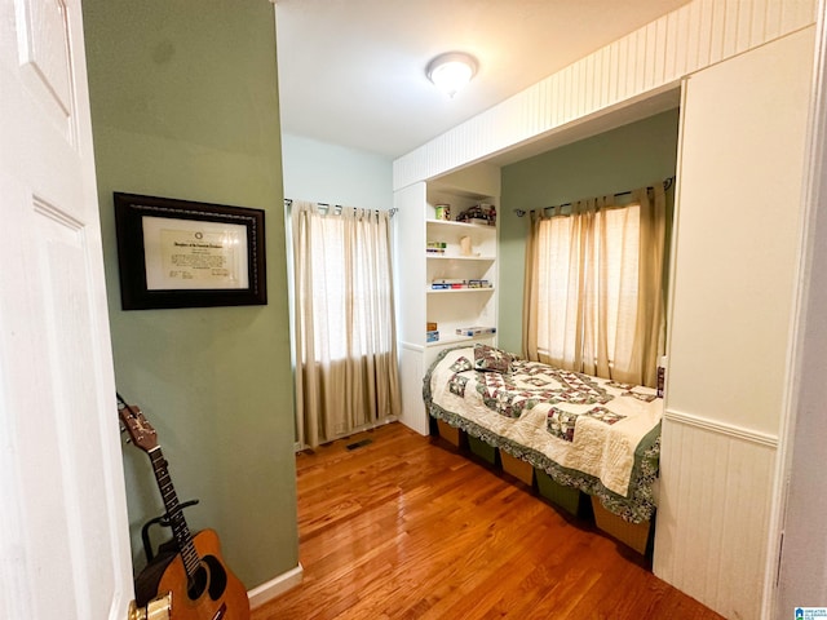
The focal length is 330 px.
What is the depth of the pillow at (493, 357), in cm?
281.3
